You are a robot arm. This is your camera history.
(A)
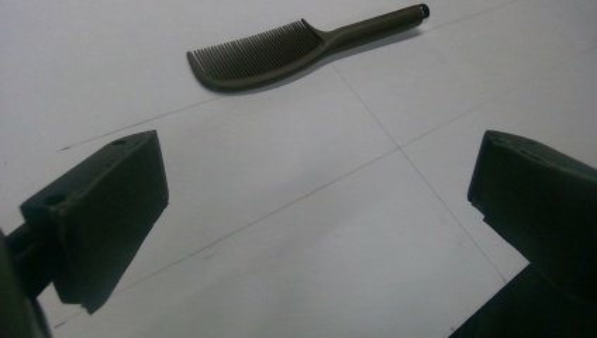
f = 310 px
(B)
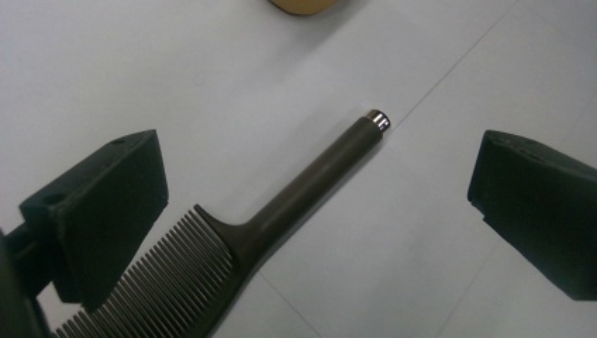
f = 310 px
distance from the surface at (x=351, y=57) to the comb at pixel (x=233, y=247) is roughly 0.15 m
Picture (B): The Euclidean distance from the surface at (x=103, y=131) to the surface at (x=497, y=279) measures 0.24 m.
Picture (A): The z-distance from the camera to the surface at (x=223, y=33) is 0.25 m.
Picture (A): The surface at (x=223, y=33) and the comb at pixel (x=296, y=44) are 0.06 m apart.
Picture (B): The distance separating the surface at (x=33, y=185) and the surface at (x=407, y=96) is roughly 0.23 m.
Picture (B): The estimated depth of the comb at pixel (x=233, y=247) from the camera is 0.15 m.
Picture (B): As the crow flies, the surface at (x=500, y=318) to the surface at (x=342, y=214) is 0.10 m.
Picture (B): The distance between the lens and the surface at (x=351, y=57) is 0.22 m.
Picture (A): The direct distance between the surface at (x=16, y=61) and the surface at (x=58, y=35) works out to 0.03 m.
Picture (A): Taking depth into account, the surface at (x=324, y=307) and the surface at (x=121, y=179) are 0.13 m apart.
